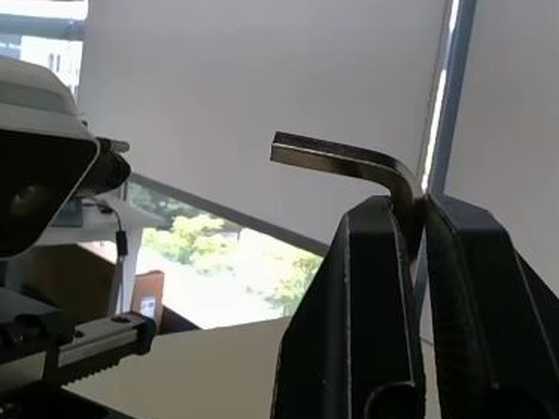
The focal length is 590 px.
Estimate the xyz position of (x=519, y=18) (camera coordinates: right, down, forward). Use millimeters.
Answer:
(316, -252, 745)

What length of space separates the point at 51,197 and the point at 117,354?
2.08 inches

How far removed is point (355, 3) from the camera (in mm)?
908

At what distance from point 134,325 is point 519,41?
0.720 meters

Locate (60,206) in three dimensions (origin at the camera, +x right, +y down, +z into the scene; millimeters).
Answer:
(-53, -1, 148)

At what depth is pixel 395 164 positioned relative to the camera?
103 millimetres

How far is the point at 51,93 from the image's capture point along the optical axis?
13.9 centimetres

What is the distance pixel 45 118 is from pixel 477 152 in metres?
0.743

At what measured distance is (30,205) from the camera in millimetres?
140

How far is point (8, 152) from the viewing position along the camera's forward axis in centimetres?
12.3

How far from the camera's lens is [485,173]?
2.592 ft

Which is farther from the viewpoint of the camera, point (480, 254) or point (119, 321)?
point (119, 321)

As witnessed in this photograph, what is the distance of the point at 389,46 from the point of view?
87.6 cm

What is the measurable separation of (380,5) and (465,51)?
16.2 cm

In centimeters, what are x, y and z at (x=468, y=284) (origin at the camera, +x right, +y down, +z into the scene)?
(2.2, 0.9, 6.8)

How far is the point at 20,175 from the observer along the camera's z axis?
5.13 inches

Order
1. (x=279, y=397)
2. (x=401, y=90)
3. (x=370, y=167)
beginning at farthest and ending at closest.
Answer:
(x=401, y=90) → (x=370, y=167) → (x=279, y=397)

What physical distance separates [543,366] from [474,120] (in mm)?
787

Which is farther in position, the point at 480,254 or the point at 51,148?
the point at 51,148

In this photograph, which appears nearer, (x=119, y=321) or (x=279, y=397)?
(x=279, y=397)

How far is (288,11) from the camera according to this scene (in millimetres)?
988

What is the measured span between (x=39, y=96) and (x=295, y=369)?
0.318ft

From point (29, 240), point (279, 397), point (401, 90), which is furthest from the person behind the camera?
point (401, 90)
